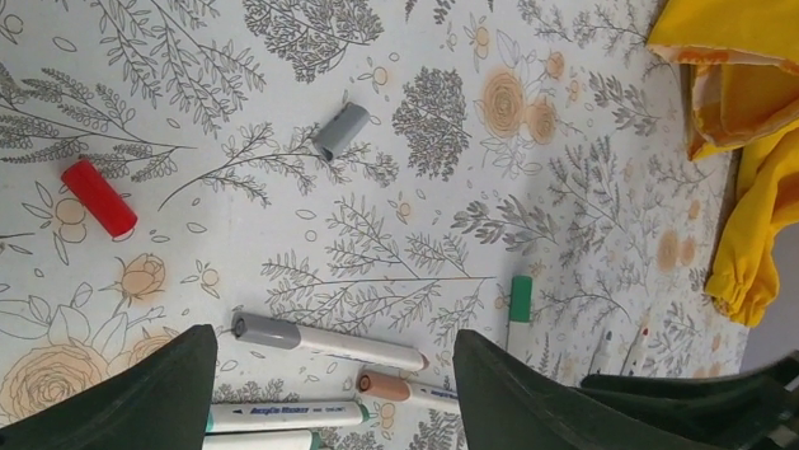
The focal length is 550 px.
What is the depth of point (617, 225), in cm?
43.7
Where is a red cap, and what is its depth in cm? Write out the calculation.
Location: (83, 178)
Edge pixels: (71, 165), (128, 230)
Size in pixels = sqrt((128 - 71)^2 + (230 - 165)^2) = 86 px
Physical size ≈ 3.1 cm
Distance = focal length * physical size / size in pixels = 550 * 3.1 / 86 = 19.8 cm
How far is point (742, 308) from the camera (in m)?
0.550
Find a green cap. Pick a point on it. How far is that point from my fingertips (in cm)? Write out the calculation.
Where the fingertips would meet: at (337, 339), depth ≈ 14.9 cm
Green cap: at (520, 282), depth ≈ 36.8 cm
Ahead = object depth - fingertip depth = 36.8 - 14.9 = 21.9 cm
Right of the fingertips ≈ 12.0 cm
Down from the fingertips ≈ -1.0 cm
Distance = sqrt(ahead^2 + right^2 + down^2) = sqrt(21.9^2 + 12.0^2 + (-1.0)^2) = 25.0 cm
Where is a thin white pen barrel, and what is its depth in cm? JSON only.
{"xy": [344, 346], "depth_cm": 28.7}
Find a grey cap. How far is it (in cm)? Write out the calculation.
Location: (333, 137)
Edge pixels: (319, 153), (363, 109)
Size in pixels = sqrt((363 - 319)^2 + (153 - 109)^2) = 62 px
Physical size ≈ 3.2 cm
Distance = focal length * physical size / size in pixels = 550 * 3.2 / 62 = 28.4 cm
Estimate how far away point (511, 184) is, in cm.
35.4
